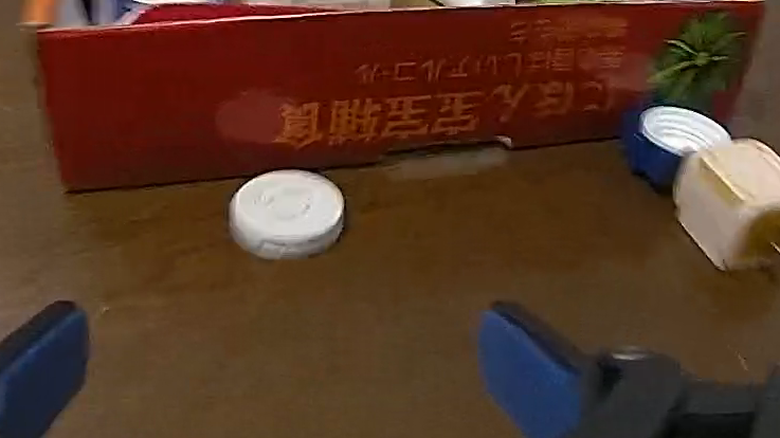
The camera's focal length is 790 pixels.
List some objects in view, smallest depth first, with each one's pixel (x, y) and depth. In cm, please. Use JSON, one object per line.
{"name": "white round disc", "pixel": [277, 215], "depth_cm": 28.6}
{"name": "blue tape roll", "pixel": [656, 140], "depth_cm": 30.8}

